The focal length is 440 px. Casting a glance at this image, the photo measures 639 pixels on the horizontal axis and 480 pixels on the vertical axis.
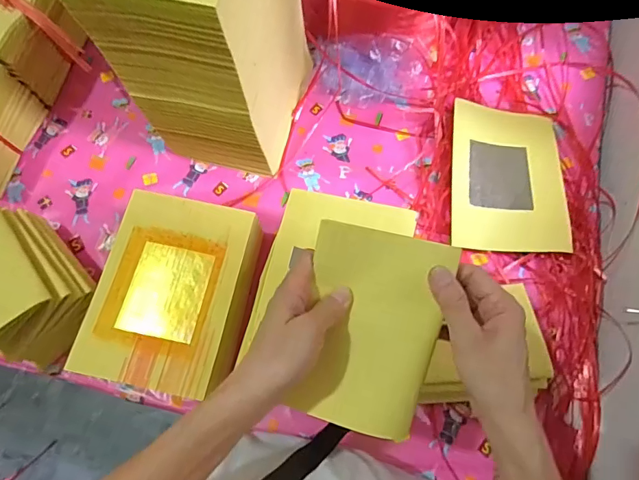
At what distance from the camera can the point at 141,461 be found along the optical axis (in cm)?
30.5

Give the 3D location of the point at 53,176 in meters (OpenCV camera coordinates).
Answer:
(-0.402, -0.096, 0.666)

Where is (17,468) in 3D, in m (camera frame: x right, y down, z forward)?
(-0.833, 0.628, 1.214)

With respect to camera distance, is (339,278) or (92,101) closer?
(339,278)

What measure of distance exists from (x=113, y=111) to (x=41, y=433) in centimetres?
102.8

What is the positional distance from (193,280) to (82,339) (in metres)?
0.139

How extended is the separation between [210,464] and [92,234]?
17.50 inches

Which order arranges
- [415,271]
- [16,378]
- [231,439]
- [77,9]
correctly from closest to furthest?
[231,439] < [415,271] < [77,9] < [16,378]

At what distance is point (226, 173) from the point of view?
2.198 feet

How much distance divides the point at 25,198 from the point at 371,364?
596 millimetres

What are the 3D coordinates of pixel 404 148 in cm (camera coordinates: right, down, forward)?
(13.2, -14.2, 68.1)

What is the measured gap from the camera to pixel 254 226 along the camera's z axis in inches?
21.93

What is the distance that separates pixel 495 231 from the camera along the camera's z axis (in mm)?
609

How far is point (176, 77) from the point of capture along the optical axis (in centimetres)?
50.1

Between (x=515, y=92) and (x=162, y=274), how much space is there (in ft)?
1.975

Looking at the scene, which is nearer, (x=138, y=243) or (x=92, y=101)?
(x=138, y=243)

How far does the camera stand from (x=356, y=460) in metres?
0.446

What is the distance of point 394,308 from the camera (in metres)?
0.349

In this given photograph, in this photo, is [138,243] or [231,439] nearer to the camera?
[231,439]

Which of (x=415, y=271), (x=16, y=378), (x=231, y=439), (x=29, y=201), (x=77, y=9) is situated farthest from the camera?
(x=16, y=378)

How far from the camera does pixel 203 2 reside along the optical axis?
0.370 meters

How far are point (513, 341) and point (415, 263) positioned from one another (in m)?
0.088

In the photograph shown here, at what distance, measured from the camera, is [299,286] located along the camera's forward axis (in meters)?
0.343
